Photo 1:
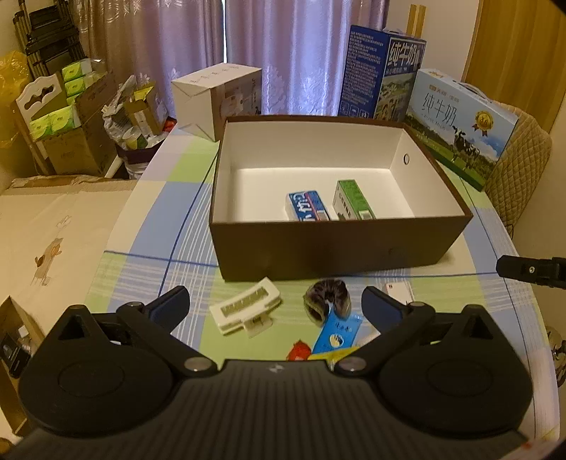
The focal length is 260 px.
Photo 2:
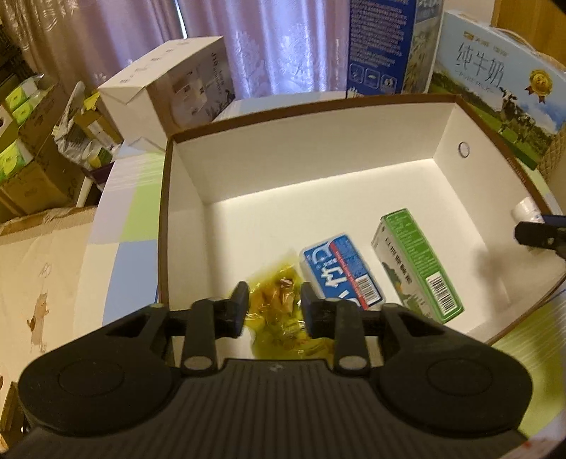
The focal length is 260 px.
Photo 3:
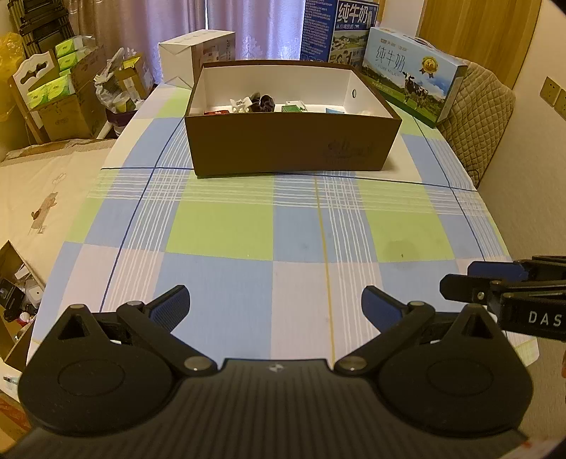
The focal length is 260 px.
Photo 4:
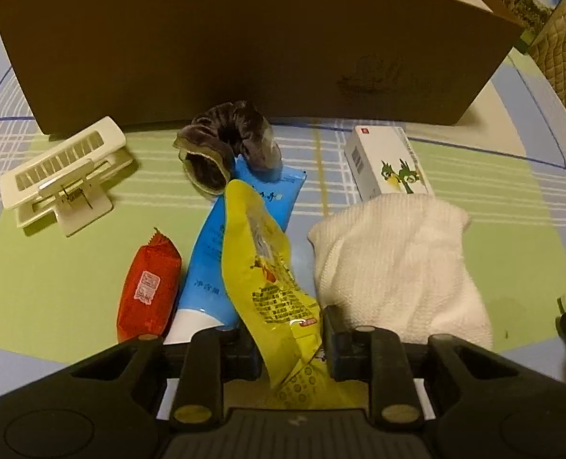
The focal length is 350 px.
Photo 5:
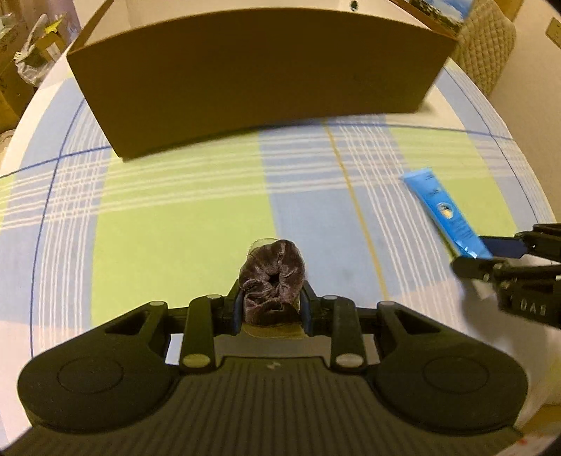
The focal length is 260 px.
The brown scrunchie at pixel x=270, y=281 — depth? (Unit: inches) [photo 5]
5.3 in
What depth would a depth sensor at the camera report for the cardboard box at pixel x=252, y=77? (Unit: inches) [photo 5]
7.0 in
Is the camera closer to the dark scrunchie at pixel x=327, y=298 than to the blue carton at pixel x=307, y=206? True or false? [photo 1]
true
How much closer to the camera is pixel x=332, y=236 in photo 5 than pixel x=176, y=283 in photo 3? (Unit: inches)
4.6 in
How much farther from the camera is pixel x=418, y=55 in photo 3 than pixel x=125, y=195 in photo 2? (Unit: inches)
6.1 in
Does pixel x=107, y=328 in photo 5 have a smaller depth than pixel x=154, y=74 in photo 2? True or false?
true
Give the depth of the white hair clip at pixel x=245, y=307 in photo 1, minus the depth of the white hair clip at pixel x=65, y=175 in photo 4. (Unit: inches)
5.4 in
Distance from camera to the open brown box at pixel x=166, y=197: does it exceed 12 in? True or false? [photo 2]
false
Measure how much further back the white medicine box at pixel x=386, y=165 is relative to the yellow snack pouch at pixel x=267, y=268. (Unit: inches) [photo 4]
3.2 in
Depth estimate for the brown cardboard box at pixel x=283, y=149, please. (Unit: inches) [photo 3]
15.9 in
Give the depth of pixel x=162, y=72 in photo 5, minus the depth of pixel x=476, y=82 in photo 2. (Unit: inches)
-6.7 in
